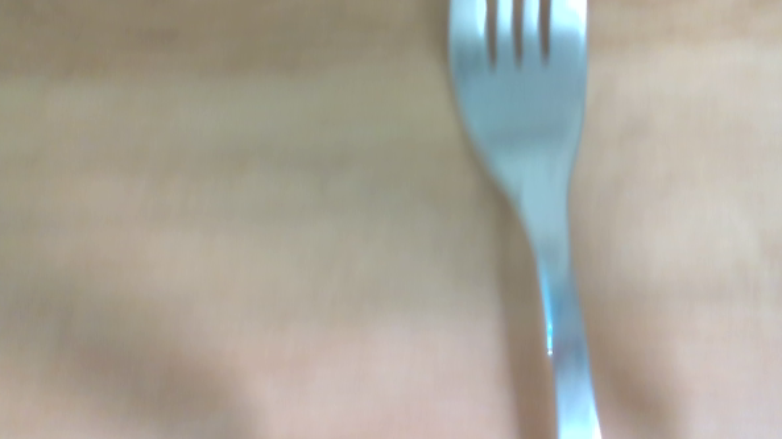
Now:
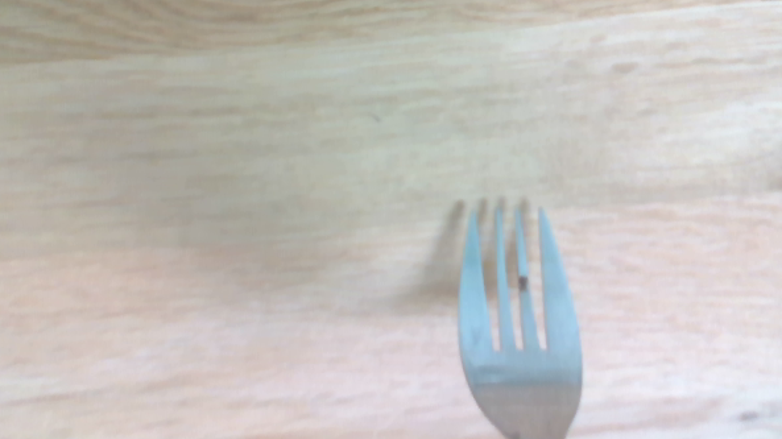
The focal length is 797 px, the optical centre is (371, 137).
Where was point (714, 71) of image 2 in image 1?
[750, 123]
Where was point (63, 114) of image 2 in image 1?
out of view
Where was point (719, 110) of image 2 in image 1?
[755, 172]
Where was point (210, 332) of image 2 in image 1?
[102, 435]
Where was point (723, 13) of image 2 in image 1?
[764, 51]
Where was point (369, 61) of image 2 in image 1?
[321, 93]
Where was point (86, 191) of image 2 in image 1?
out of view
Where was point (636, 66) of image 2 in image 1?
[654, 113]
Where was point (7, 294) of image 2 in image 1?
out of view
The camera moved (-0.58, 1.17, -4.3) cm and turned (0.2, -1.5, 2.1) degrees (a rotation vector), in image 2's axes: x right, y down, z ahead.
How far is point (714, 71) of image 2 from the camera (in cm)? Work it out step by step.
Same point in image 1: (750, 123)
Lens distortion: small
With the camera's turn undone = (750, 123) rotated by (-0.2, 1.5, -2.1) degrees = (775, 111)
Parallax in x = 775 - 714 = 61 px
Pixels from centre = 775 - 371 = 404 px
Depth = (focal length * move right - pixels from centre * move ahead) / parallax = (797 * (-0.58) - 404 * (-4.3)) / 61 = (-462.26 - (-1737.2)) / 61 = 1274.94 / 61 = 20.9 cm
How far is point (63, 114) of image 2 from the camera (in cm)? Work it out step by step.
Same point in image 1: out of view, so can't triangulate
Depth by eye ~ 20.5 cm
